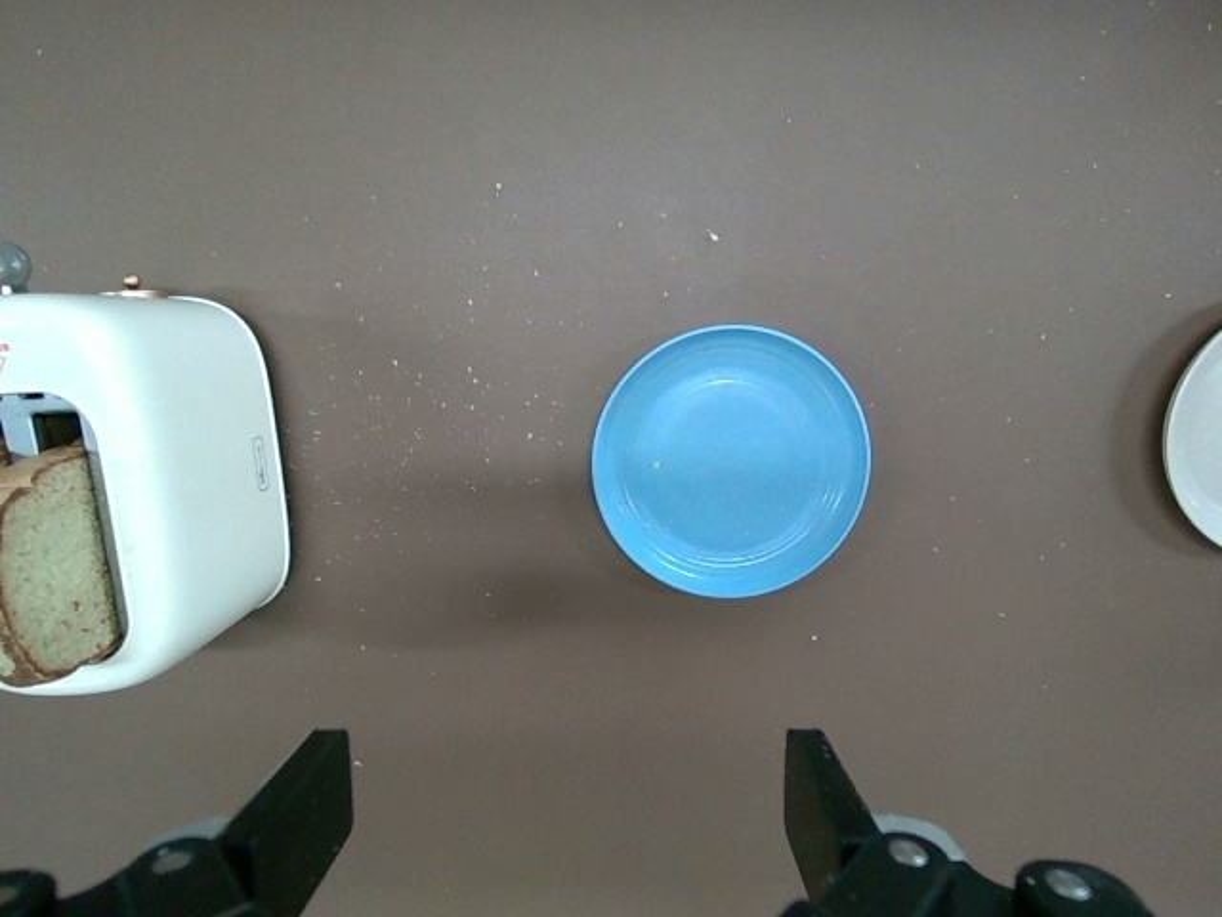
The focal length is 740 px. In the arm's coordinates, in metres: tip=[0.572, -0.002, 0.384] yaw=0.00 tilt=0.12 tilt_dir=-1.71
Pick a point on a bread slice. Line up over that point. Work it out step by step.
Bread slice: at (58, 591)
Where the gripper would land: (611, 445)
Offset right in the image ≈ -0.271 m
Offset up in the image ≈ -0.034 m
Image right, in the arm's axes = (cos(yaw), sin(yaw)) = (cos(0.00), sin(0.00)) = (1.000, 0.000)
Image up, in the arm's axes = (-sin(yaw), cos(yaw)) = (0.000, 1.000)
Move = offset right * image right + offset up * image up = -0.271 * (1.000, 0.000) + (-0.034) * (0.000, 1.000) = (-0.271, -0.034) m
Goal = tip + move = (0.572, -0.002) + (-0.271, -0.034) = (0.301, -0.036) m
Distance to move = sqrt((-0.271)^2 + (-0.034)^2) = 0.273 m
Lined up before the move (within 0.02 m)? 0.273 >= 0.02, so no
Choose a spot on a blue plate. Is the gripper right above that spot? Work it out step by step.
Blue plate: at (732, 440)
Where the gripper would land: (611, 445)
Offset right in the image ≈ 0.088 m
Offset up in the image ≈ 0.001 m
Image right, in the arm's axes = (cos(yaw), sin(yaw)) = (cos(0.00), sin(0.00)) = (1.000, 0.000)
Image up, in the arm's axes = (-sin(yaw), cos(yaw)) = (0.000, 1.000)
Move = offset right * image right + offset up * image up = 0.088 * (1.000, 0.000) + 0.001 * (0.000, 1.000) = (0.088, 0.001) m
Goal = tip + move = (0.572, -0.002) + (0.088, 0.001) = (0.660, -0.001) m
Distance to move = sqrt(0.088^2 + 0.001^2) = 0.088 m
Lined up (within 0.02 m)? 0.088 >= 0.02, so no
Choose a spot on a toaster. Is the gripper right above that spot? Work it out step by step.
Toaster: at (155, 377)
Where the gripper would land: (611, 445)
Offset right in the image ≈ -0.247 m
Offset up in the image ≈ 0.066 m
Image right, in the arm's axes = (cos(yaw), sin(yaw)) = (cos(0.00), sin(0.00)) = (1.000, 0.000)
Image up, in the arm's axes = (-sin(yaw), cos(yaw)) = (0.000, 1.000)
Move = offset right * image right + offset up * image up = -0.247 * (1.000, 0.000) + 0.066 * (0.000, 1.000) = (-0.247, 0.066) m
Goal = tip + move = (0.572, -0.002) + (-0.247, 0.066) = (0.325, 0.064) m
Distance to move = sqrt((-0.247)^2 + 0.066^2) = 0.256 m
Lined up (within 0.02 m)? 0.256 >= 0.02, so no
